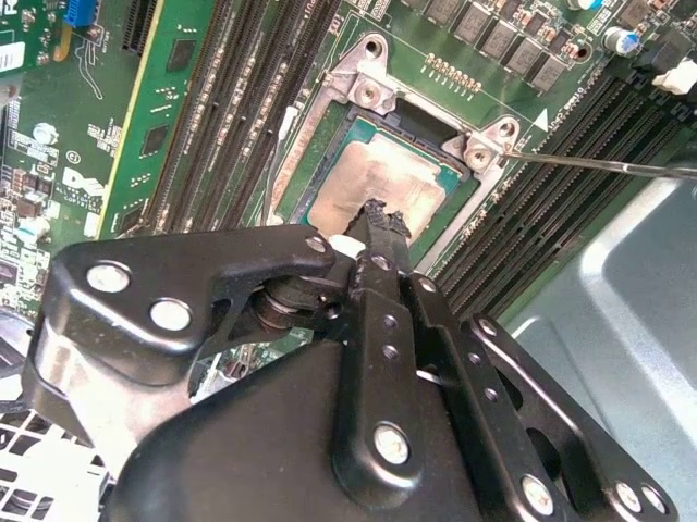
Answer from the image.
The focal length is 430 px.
what is distance between point (356, 124) and the lever @ (610, 166)
(in mm)
80

Length of the straight line joining point (390, 190) and point (615, 404) in mm?
107

Need to know the nearer one: point (185, 150) or the lever @ (610, 166).
lever @ (610, 166)

In three-dimensional space, how far apart are point (561, 410) and point (191, 355) in mm?
83

How far apart, point to point, are point (185, 150) and point (538, 156) in mm?
123

Tell me how far into the scene point (538, 156) sits, measured from the camera. (in mm)
140

Is point (191, 355) nearer to the camera than point (356, 124), or the other way round?
point (191, 355)

Could you figure out which of point (561, 410) and point (390, 190) is farther away?
point (390, 190)

